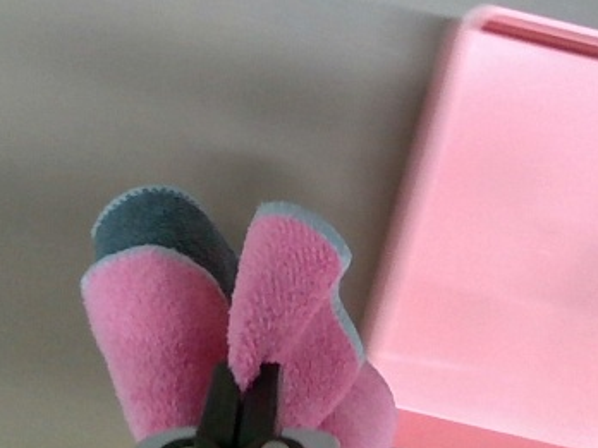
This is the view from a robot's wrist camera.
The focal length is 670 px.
The range from the camera to the surface at (102, 297) is 18.3 centimetres.
The range from the camera to the surface at (40, 275) is 51.9 centimetres.
The range from the camera to the surface at (524, 198) is 47.1 centimetres.
The range from the camera to the surface at (212, 447) is 12.4 centimetres.
The range from the camera to the surface at (277, 296) is 16.6 centimetres.
The range from the camera to the surface at (549, 399) is 52.4 centimetres.
The straight-line distance between the surface at (102, 297) and the surface at (236, 54) is 30.7 centimetres.
The estimated depth of the surface at (236, 54) from the camera is 45.6 centimetres.
